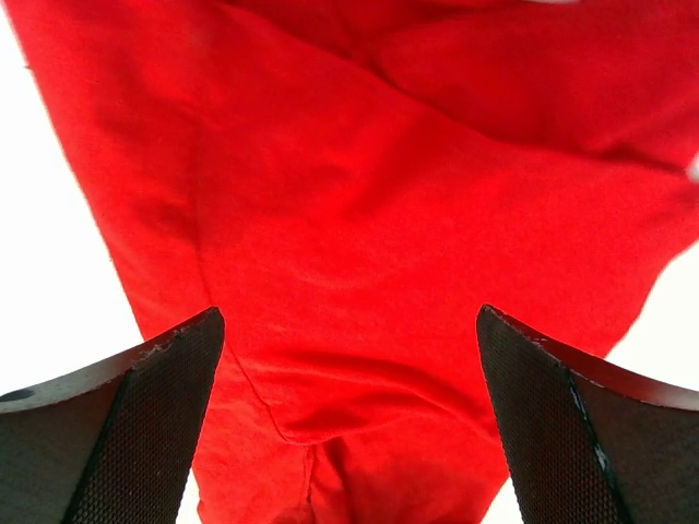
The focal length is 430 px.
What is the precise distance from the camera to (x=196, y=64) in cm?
15.5

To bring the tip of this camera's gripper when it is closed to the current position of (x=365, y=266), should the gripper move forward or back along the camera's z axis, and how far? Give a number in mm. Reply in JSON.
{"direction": "forward", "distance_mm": 40}

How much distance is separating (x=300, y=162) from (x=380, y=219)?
0.040 metres

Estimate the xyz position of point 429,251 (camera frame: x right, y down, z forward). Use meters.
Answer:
(0.034, -0.003, 0.187)

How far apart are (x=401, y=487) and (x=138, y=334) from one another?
19.1cm

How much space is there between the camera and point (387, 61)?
15.5 cm

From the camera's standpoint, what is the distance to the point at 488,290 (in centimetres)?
20.5

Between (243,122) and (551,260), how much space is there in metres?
0.145

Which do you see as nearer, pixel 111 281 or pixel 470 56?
pixel 470 56

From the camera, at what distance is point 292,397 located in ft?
0.771

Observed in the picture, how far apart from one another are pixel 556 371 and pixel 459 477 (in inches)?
8.57

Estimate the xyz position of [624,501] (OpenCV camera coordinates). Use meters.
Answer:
(0.046, 0.041, 0.071)

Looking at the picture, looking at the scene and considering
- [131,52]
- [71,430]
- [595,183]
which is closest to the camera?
[71,430]

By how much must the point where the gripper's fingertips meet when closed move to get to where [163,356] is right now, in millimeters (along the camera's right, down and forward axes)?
(-43, 6, -48)

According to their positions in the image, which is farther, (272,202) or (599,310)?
(599,310)

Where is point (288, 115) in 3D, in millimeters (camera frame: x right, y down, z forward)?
(-24, -54, 161)

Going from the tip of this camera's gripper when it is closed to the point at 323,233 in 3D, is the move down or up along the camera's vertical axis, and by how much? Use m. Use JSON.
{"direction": "up", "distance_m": 0.029}

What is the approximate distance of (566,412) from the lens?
87 millimetres

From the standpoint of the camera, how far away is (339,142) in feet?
0.536

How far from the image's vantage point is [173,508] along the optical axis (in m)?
0.107

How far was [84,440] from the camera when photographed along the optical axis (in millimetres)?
72

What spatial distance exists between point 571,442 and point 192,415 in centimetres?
9.6

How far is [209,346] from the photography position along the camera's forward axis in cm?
13.3

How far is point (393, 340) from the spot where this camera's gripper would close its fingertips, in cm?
7.4

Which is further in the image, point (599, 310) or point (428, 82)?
point (599, 310)

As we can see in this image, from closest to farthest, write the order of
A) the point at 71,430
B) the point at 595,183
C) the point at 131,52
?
1. the point at 71,430
2. the point at 131,52
3. the point at 595,183

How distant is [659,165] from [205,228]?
0.186 m
